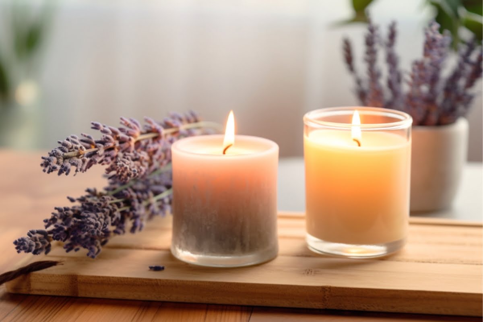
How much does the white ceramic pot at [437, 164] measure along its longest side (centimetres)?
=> 8.4
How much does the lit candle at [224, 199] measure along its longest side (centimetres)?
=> 10.6
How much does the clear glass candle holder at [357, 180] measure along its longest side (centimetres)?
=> 10.6
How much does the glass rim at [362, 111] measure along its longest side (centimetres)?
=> 7.9
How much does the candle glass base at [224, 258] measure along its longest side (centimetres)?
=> 7.1
